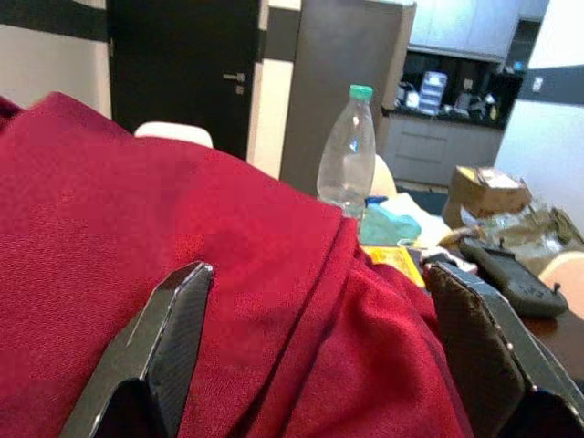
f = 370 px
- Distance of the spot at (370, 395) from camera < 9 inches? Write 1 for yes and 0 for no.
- 1
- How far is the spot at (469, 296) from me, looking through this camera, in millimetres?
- 88 millimetres from the camera.
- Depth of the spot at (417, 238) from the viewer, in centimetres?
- It's about 113.4 centimetres away.
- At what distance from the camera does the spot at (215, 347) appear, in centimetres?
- That's 10.4 centimetres.
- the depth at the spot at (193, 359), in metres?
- About 0.086 metres from the camera.
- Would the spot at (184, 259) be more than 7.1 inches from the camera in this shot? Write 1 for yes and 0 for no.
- 0
